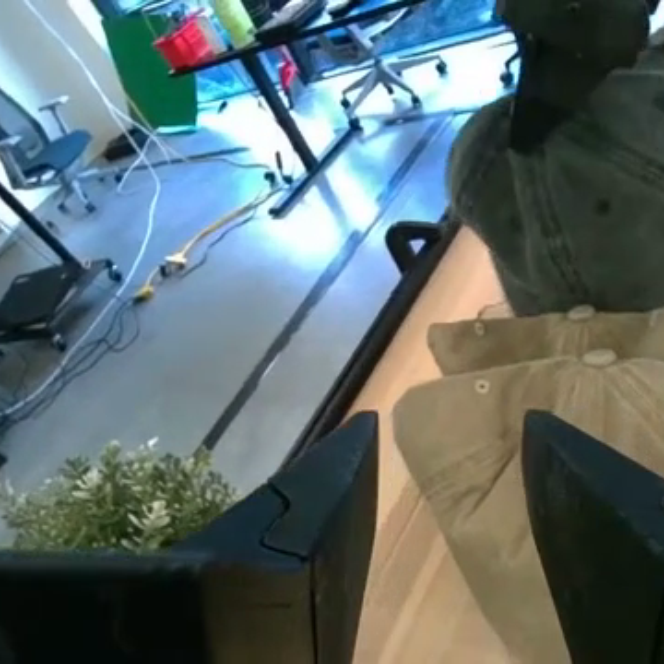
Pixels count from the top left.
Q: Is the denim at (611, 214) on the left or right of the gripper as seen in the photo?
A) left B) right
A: B) right
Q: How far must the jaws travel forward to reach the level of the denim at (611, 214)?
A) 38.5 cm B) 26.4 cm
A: B) 26.4 cm
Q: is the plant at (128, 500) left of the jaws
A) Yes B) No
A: A) Yes
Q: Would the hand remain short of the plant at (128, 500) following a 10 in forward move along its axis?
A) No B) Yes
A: A) No
